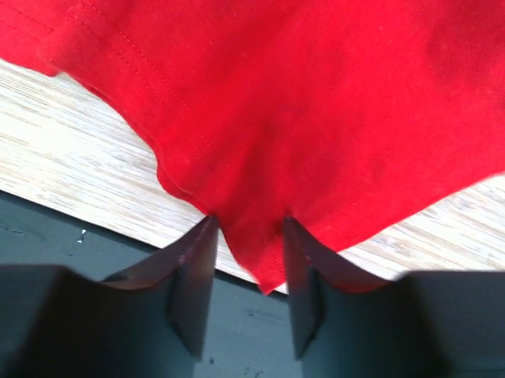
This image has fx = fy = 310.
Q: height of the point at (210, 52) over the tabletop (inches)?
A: Roughly 0.0 inches
